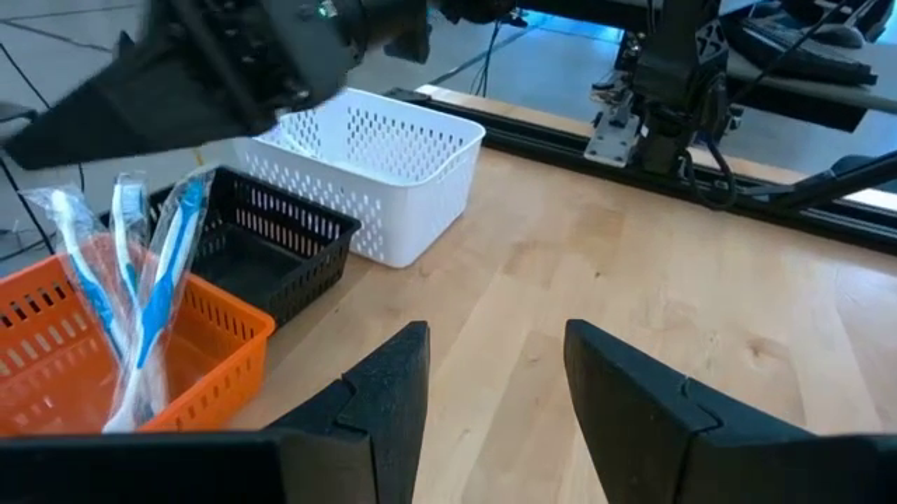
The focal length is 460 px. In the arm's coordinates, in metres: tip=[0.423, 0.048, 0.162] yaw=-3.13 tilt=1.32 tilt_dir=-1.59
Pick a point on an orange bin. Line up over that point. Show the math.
Orange bin: at (56, 356)
Spot straight below the gripper: below the picture
Offset right in the picture ≈ -0.241 m
Offset up in the picture ≈ 0.116 m
Picture right, in the arm's axes = (cos(yaw), sin(yaw)) = (cos(-3.13), sin(-3.13)) = (-1.000, -0.012)
Picture up, in the arm's axes = (-sin(yaw), cos(yaw)) = (0.012, -1.000)
Move = offset right · picture right + offset up · picture up = -0.241 · (-1.000, -0.012) + 0.116 · (0.012, -1.000) = (0.242, -0.113) m
Goal = tip + move = (0.423, 0.048) + (0.242, -0.113) = (0.665, -0.065) m
Length of the move = √(0.242² + (-0.113)²) = 0.267 m
Lined up before the move (within 0.02 m)? 0.267 ≥ 0.02, so no
